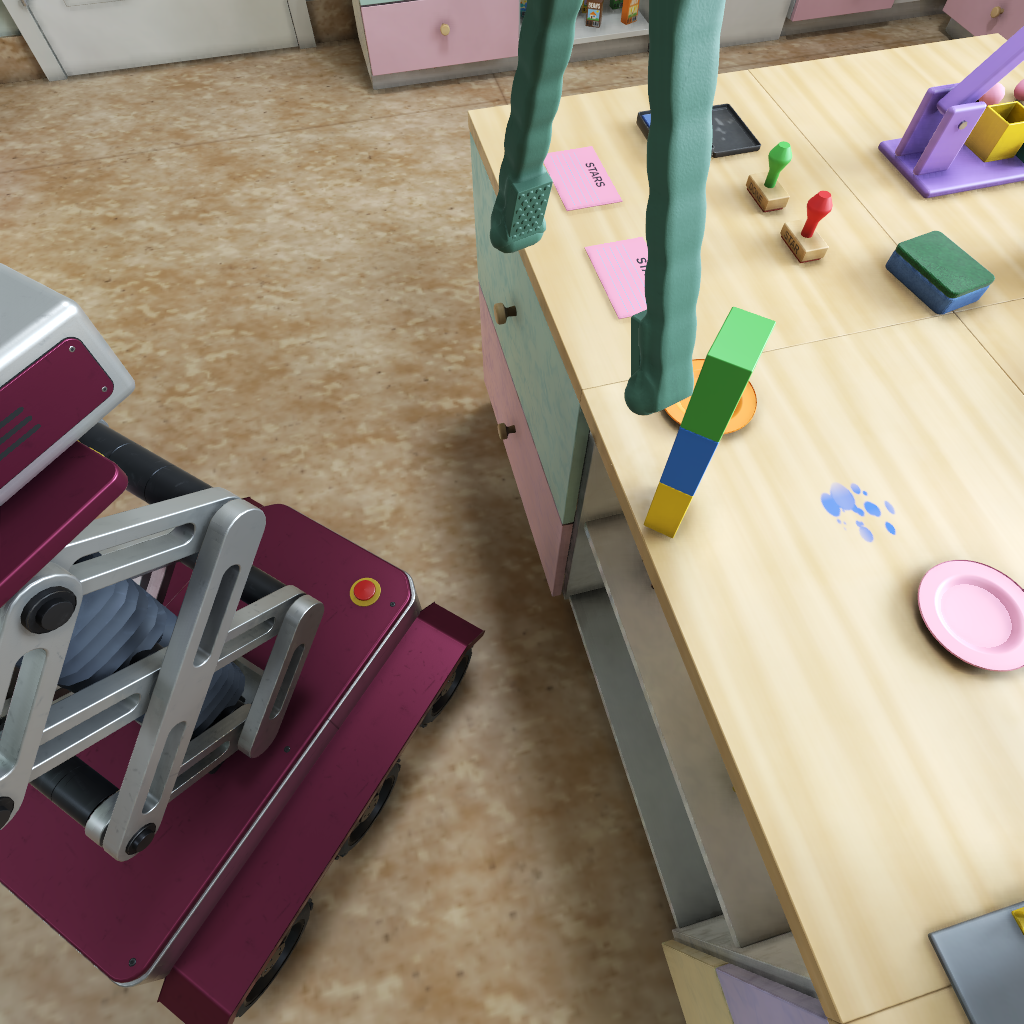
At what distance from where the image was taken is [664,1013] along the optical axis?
3.084 feet

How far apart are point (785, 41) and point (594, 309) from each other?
93.84 inches

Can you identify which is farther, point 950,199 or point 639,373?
point 950,199

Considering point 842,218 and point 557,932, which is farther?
point 557,932

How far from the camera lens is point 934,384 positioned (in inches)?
26.72

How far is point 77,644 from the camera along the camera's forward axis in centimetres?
55.1

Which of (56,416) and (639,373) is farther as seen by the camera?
(56,416)

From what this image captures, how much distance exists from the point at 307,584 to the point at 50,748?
0.464 meters

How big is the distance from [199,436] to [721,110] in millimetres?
1224

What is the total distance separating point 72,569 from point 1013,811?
732mm

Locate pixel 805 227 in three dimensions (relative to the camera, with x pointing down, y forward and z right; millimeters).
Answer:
(-339, 758, 350)

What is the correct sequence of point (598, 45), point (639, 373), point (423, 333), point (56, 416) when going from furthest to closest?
1. point (598, 45)
2. point (423, 333)
3. point (56, 416)
4. point (639, 373)

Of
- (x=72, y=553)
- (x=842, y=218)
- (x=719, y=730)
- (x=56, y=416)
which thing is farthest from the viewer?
(x=842, y=218)

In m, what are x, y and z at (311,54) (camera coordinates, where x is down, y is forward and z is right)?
(-1.655, 2.303, -0.725)

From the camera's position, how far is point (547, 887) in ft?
3.344

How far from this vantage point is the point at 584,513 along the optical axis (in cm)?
90.4

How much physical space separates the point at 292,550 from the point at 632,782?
657 mm

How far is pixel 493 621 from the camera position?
124.0 centimetres

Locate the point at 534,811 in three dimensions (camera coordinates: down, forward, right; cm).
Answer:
(50.5, 107.4, 3.8)

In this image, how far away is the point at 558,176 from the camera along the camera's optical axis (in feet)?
2.806

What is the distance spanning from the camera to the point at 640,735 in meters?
1.050

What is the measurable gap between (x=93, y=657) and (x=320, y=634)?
396 mm

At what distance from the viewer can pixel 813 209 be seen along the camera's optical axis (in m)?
0.730
